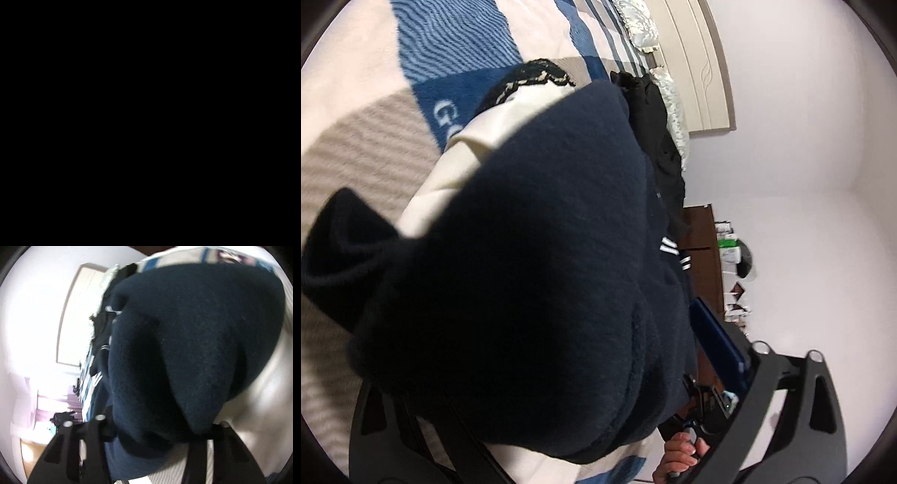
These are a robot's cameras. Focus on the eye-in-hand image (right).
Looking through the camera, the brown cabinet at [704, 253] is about 1.15 metres away.
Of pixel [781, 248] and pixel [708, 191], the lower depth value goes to pixel [781, 248].
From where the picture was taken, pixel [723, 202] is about 1.97 metres away.
